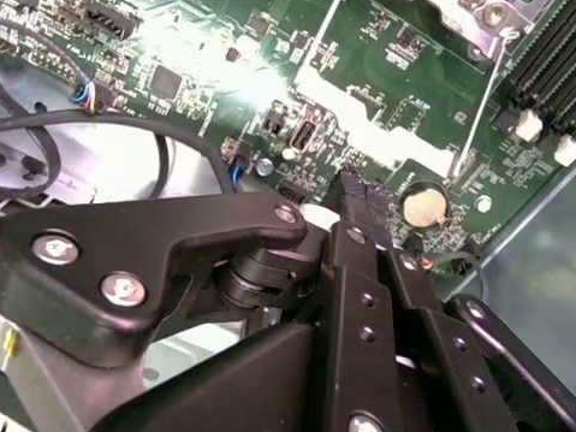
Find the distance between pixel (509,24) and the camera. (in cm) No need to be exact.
About 17 cm

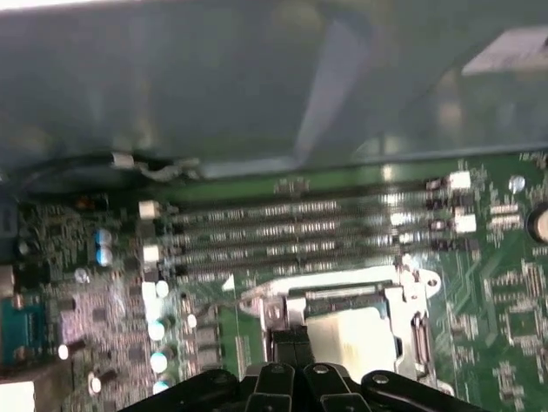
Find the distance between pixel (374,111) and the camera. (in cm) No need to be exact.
About 10 cm

